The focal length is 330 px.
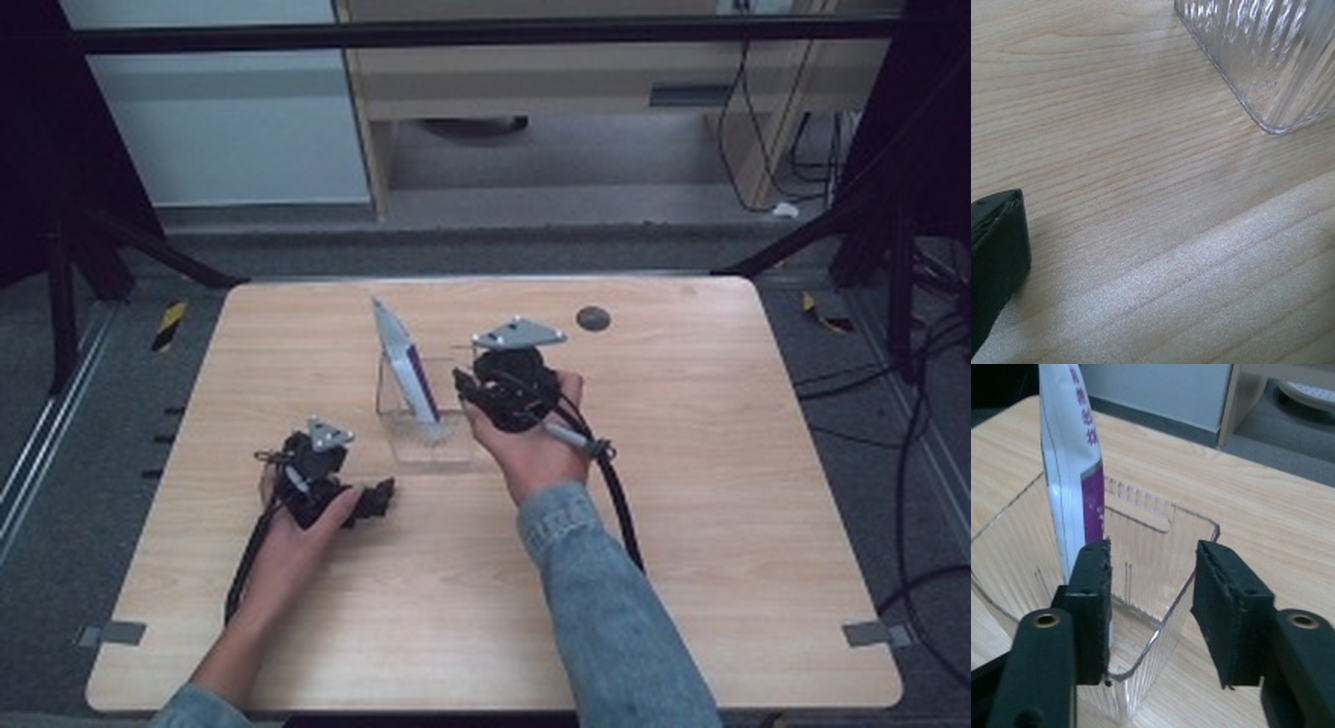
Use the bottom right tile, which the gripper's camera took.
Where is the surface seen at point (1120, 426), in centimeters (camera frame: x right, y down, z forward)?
(-4.5, -16.3, 45.0)

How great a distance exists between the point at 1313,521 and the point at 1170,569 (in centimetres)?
20.2

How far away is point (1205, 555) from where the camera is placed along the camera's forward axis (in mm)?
95

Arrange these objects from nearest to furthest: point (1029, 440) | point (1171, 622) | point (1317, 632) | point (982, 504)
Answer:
point (1317, 632) → point (1171, 622) → point (982, 504) → point (1029, 440)

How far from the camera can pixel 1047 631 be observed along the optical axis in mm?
63

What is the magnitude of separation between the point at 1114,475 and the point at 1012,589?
0.681 ft

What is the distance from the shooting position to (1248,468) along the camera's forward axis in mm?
395

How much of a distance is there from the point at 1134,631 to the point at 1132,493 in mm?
115

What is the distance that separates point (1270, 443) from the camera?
148.1 centimetres

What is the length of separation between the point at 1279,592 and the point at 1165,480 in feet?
0.562

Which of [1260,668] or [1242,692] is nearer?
[1260,668]

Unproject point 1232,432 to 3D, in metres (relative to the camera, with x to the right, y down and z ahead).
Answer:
(0.358, -0.513, 1.529)

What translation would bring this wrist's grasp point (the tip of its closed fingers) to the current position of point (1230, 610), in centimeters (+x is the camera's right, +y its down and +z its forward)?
(1.8, 0.8, -3.7)

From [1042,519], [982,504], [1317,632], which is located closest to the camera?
[1317,632]

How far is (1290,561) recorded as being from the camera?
1.007ft

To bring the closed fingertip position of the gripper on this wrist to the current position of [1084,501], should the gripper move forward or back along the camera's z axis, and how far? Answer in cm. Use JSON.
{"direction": "forward", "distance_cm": 7.2}

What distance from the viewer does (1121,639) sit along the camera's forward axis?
24.7 cm

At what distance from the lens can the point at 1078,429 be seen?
0.166 metres

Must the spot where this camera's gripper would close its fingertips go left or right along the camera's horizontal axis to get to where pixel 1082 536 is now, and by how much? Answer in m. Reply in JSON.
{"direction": "left", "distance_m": 0.041}

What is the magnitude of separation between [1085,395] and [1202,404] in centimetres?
132.1

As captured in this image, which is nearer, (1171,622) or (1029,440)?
(1171,622)

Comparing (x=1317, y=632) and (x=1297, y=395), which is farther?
(x=1297, y=395)

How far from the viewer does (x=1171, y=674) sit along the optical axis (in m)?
0.235

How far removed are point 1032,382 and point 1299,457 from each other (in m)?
1.126

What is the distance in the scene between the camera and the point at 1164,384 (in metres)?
1.379

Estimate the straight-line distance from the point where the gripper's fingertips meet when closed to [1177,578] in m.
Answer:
0.104

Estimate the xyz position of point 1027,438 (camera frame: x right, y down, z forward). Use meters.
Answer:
(-0.165, -0.141, 0.421)
